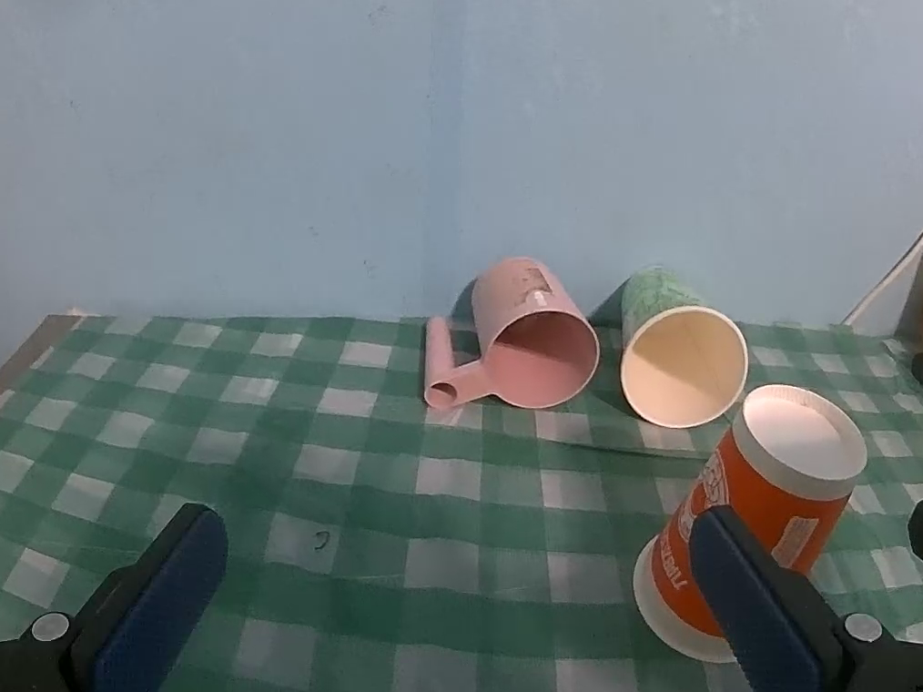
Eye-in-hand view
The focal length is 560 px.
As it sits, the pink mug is 0.07 metres tall.
